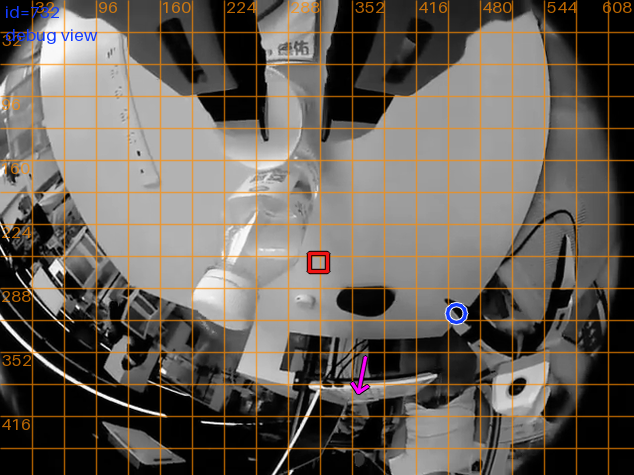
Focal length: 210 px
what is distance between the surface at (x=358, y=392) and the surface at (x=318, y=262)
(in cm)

32.5

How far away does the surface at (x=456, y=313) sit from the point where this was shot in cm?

16.7

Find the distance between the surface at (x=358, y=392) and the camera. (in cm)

34.8

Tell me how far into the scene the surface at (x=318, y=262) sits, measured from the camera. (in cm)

31.3

